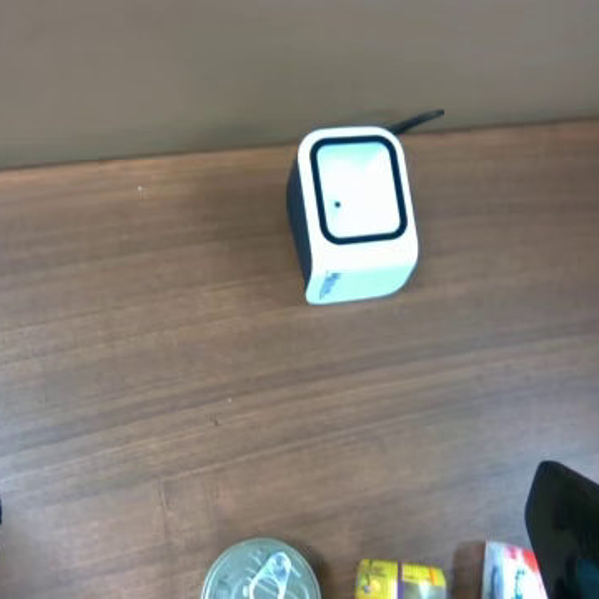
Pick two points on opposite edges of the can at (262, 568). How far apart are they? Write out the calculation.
Actual size ≈ 6.4 cm
Opposite edges: (210, 568), (310, 568)
Size in the image = 310 - 210 = 100 px
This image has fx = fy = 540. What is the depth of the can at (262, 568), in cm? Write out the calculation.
Depth = focal length * actual size / size in the image = 540 * 6.4 / 100 = 34.6 cm
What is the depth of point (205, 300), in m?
0.446
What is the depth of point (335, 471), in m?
0.405
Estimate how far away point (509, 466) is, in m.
0.425
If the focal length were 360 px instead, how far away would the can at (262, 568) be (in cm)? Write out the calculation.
Depth = focal length * actual size / size in the image = 360 * 6.4 / 100 = 23.0 cm
